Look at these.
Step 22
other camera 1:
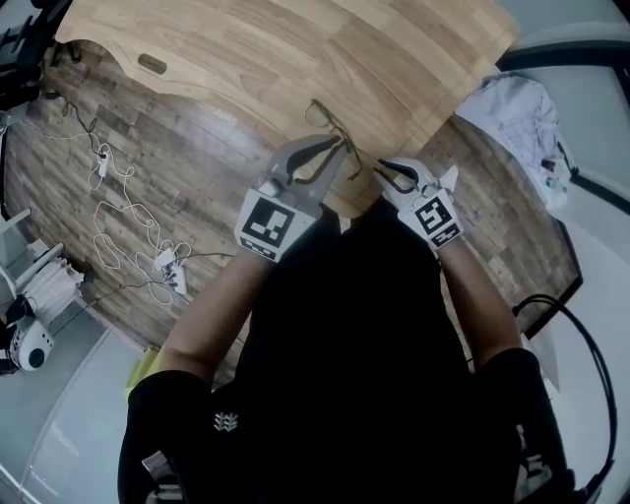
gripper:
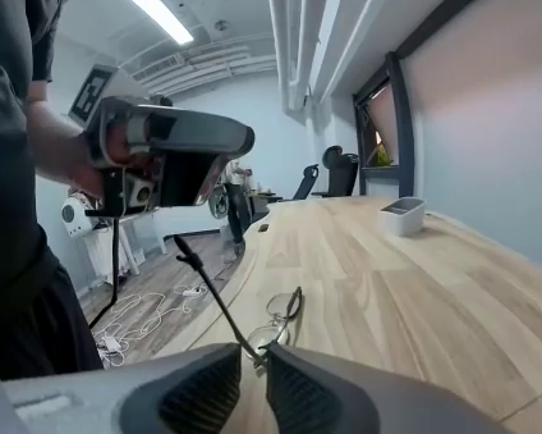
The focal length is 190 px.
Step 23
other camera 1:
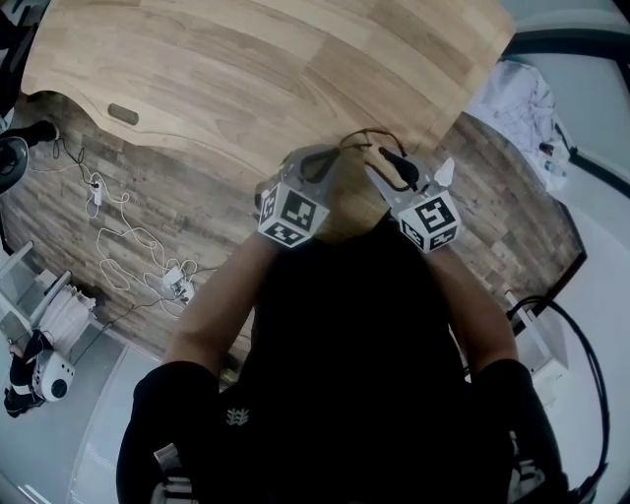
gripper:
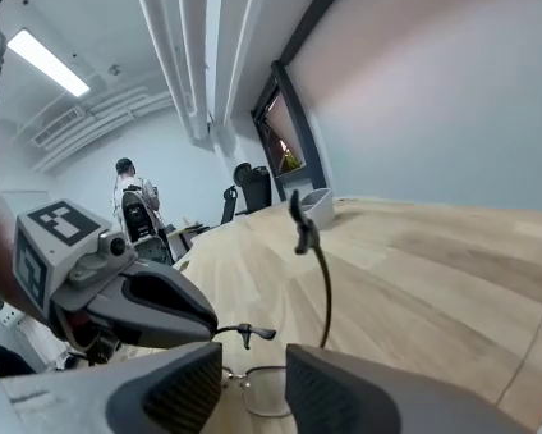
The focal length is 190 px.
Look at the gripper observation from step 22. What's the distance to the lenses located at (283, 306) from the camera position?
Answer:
~0.9 feet
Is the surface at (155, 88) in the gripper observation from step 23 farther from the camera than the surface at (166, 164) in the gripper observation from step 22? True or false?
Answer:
true
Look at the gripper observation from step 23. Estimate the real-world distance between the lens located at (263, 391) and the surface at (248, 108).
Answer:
~8.1 feet
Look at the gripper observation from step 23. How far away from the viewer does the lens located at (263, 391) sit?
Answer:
~0.4 feet
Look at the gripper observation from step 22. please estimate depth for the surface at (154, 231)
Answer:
~10.0 feet
